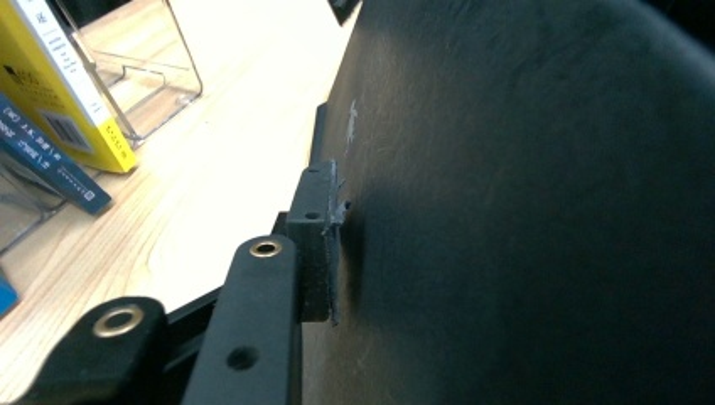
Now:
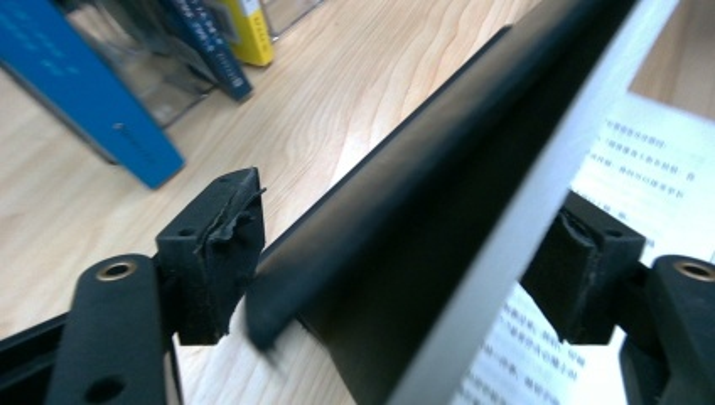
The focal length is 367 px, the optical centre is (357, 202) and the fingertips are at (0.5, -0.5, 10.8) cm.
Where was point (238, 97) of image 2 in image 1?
[93, 210]
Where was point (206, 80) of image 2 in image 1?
[54, 194]
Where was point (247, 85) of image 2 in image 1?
[103, 196]
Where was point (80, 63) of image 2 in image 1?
out of view
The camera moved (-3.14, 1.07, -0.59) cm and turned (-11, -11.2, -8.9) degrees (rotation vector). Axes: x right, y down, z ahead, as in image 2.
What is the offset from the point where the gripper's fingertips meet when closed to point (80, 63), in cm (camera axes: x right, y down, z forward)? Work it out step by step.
In image 1: out of view, so can't triangulate
Depth by eye ≈ 16.5 cm
Right of the camera ≈ -12.6 cm
Down from the camera ≈ -6.3 cm
Offset = (right, down, depth) - fingertips = (-12.6, -6.3, 16.5) - (0.5, -0.5, 10.8) = (-13.1, -5.8, 5.7) cm
Is that point where the fingertips would close? no
